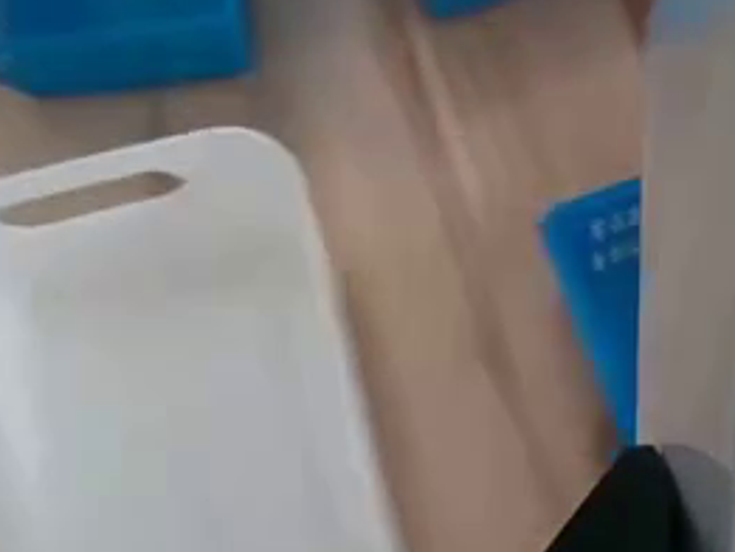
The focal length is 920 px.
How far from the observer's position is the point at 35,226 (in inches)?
13.86

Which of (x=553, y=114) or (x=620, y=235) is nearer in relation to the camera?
(x=620, y=235)

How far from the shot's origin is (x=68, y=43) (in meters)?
0.361

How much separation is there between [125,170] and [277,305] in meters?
0.085

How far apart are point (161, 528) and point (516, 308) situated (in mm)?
153

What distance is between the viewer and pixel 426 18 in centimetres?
40.2

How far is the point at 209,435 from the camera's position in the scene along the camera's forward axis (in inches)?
14.20

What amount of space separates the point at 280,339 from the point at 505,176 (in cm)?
11.0

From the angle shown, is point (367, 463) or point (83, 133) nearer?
point (367, 463)

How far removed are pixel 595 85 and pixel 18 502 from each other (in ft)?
0.900

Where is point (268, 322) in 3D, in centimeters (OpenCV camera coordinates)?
(-3.6, 1.8, 37.1)

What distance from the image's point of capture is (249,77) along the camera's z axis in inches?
16.02

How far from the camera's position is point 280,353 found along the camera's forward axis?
14.40 inches

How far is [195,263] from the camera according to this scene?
38.2 centimetres

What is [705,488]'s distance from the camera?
3.28 inches

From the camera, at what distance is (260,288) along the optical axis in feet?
1.232

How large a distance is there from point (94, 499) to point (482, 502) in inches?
5.59

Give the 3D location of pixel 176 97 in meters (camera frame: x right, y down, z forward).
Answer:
(-0.075, -0.073, 0.408)

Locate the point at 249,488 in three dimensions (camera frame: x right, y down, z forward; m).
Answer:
(-0.042, 0.079, 0.352)

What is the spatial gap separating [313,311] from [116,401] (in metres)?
0.080
